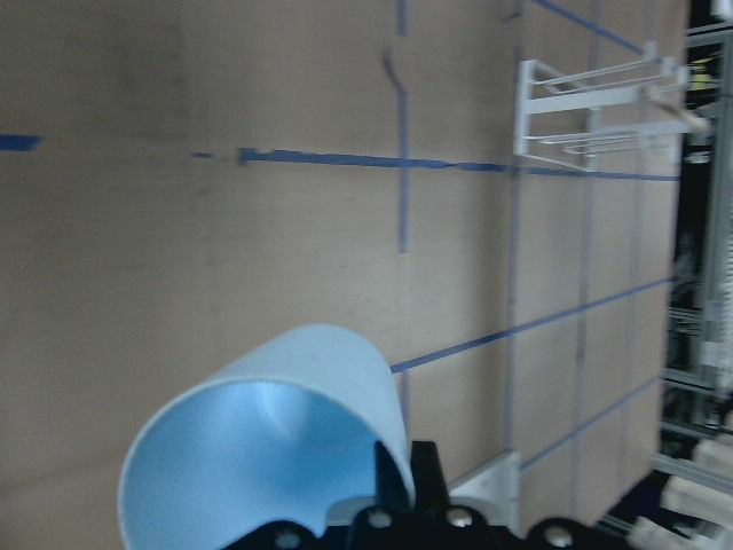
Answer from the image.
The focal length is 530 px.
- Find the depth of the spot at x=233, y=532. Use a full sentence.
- In this image, the depth of the spot at x=233, y=532 is roughly 0.166 metres.
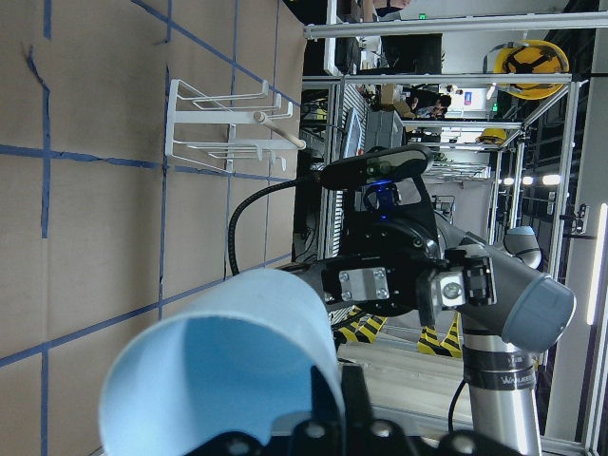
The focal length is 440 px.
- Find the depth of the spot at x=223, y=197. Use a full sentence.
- In this image, the depth of the spot at x=223, y=197 is roughly 0.961 metres.
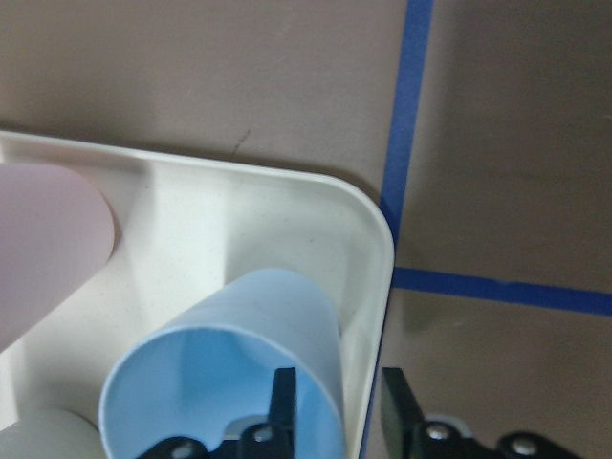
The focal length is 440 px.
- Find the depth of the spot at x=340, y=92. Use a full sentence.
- In this image, the depth of the spot at x=340, y=92 is roughly 0.184 metres.
